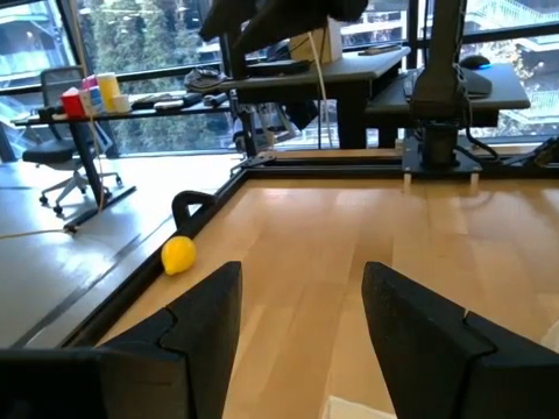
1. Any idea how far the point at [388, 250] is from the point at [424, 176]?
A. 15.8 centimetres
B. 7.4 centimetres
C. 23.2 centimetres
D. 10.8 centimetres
C
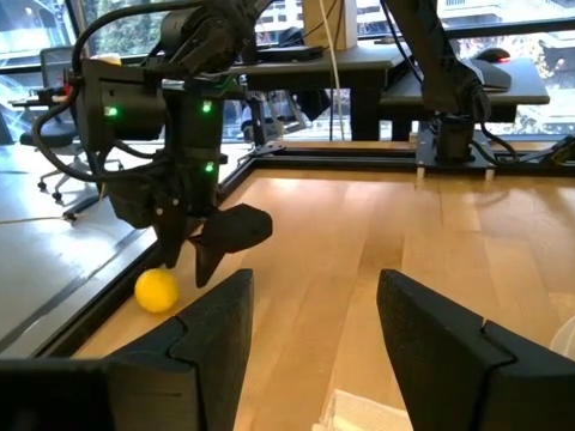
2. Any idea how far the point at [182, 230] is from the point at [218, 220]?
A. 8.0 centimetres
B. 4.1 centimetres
B
